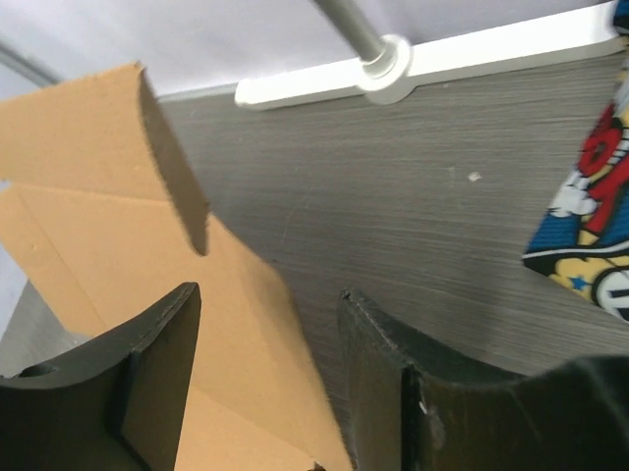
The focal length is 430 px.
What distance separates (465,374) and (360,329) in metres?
0.040

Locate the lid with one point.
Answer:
(118, 226)

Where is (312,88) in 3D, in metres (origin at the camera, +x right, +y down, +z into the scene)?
(-0.003, -0.151, 0.440)

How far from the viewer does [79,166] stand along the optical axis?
208 millimetres

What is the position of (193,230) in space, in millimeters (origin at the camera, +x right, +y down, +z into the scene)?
(-47, -2, 162)

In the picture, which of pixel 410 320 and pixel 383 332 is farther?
pixel 410 320

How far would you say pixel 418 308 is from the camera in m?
0.323

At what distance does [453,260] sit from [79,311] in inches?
12.66

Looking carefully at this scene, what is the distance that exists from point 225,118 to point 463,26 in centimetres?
29.5

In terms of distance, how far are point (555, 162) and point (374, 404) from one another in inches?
10.91

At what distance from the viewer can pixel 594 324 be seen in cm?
26.4

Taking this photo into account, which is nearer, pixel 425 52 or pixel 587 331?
pixel 587 331

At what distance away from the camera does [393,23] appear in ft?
1.310

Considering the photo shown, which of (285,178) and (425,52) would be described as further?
(285,178)

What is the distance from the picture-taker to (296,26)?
1.434 ft

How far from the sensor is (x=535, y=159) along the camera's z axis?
1.043 ft

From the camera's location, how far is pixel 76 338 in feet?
1.822

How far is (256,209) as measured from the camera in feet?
1.491
